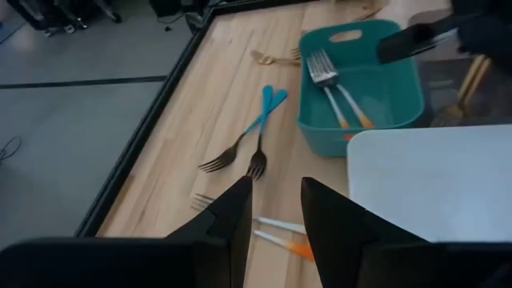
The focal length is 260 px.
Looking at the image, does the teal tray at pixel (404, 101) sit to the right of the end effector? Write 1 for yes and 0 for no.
1

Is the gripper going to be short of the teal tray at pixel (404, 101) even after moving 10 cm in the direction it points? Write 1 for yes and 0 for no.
1

